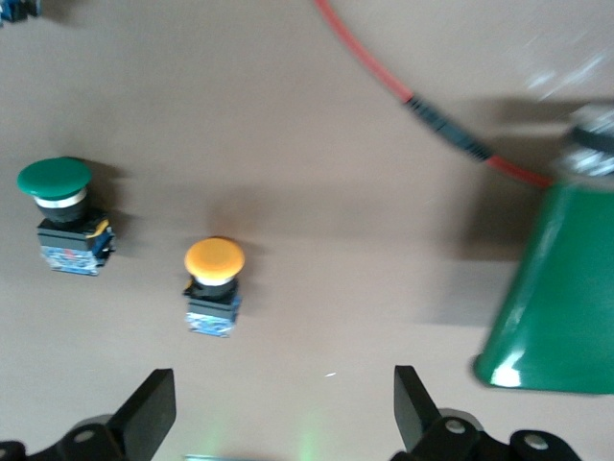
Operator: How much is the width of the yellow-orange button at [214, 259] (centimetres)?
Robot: 3.5 cm
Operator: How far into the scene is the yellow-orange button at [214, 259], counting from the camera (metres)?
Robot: 0.257 m
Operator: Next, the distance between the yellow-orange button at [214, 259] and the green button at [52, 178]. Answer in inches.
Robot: 4.3 in
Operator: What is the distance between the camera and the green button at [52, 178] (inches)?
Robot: 8.9 in
